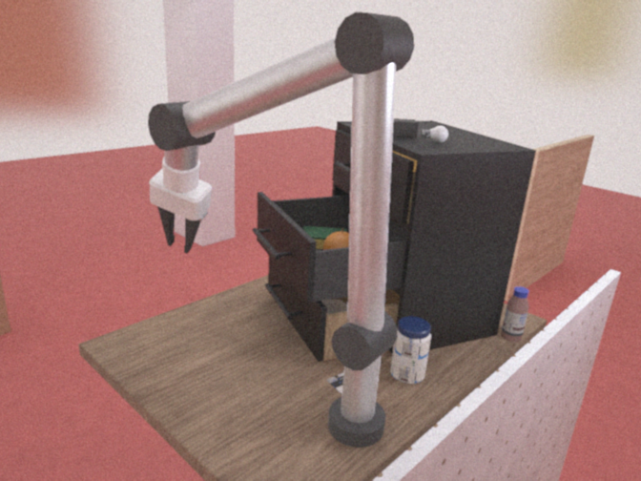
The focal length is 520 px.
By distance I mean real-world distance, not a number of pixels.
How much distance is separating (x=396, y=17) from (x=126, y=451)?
1.516 metres

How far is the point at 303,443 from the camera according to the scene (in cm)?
82.3

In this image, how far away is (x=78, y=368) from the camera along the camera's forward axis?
1.989 m

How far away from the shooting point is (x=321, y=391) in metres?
0.944

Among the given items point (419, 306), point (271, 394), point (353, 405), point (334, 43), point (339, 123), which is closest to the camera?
point (334, 43)

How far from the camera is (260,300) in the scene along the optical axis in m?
1.251

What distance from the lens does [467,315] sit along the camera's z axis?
3.601 ft

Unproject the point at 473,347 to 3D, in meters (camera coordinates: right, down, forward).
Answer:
(0.328, 0.230, 1.107)

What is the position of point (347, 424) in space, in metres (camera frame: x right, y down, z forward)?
(0.043, 0.290, 0.818)

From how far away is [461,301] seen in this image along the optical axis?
42.27 inches

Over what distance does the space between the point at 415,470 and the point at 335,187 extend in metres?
0.771

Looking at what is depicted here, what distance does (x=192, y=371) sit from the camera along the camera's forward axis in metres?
0.978

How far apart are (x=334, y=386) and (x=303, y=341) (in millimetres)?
139

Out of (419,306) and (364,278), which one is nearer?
(364,278)

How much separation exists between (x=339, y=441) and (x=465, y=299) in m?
0.422

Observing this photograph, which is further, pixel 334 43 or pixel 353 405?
pixel 353 405

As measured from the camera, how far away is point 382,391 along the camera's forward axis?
95.3cm
